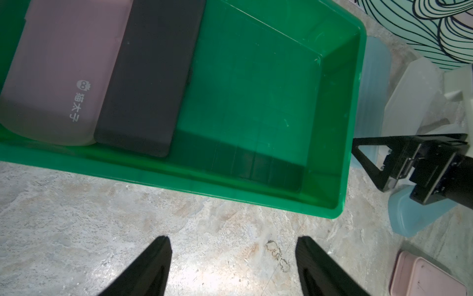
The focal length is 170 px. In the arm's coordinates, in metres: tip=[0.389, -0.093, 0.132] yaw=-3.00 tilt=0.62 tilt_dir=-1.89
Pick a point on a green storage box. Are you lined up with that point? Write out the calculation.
Green storage box: at (261, 145)
Going straight down, the gripper lands at: (205, 199)
Gap right in the image: about 0.078 m
Gap up in the image: about 0.066 m
Image right, in the arm's axes = (cos(yaw), sin(yaw)) = (cos(-3.00), sin(-3.00)) = (-0.990, -0.141)
Image up, in the arm's axes = (-sin(yaw), cos(yaw)) = (0.141, -0.990)
Move = gap right * image right + gap up * image up = 0.078 * (-0.990, -0.141) + 0.066 * (0.141, -0.990) = (-0.068, -0.076) m
Goal = tip + move = (0.389, -0.093) + (-0.068, -0.076) = (0.321, -0.169) m
Length of the move = sqrt((-0.068)^2 + (-0.076)^2) = 0.102 m
Lined up (within 0.02 m)? 0.102 >= 0.02, so no
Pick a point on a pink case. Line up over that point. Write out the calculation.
Pink case: at (419, 279)
Going straight down, the gripper lands at: (205, 199)
Gap right in the image: about 0.390 m
Gap up in the image: about -0.157 m
Image right, in the arm's axes = (cos(yaw), sin(yaw)) = (cos(-3.00), sin(-3.00)) = (-0.990, -0.141)
Image up, in the arm's axes = (-sin(yaw), cos(yaw)) = (0.141, -0.990)
Move = gap right * image right + gap up * image up = 0.390 * (-0.990, -0.141) + (-0.157) * (0.141, -0.990) = (-0.408, 0.100) m
Goal = tip + move = (0.389, -0.093) + (-0.408, 0.100) = (-0.019, 0.007) m
Length of the move = sqrt((-0.408)^2 + 0.100^2) = 0.420 m
Lined up before moving (within 0.02 m)? 0.420 >= 0.02, so no
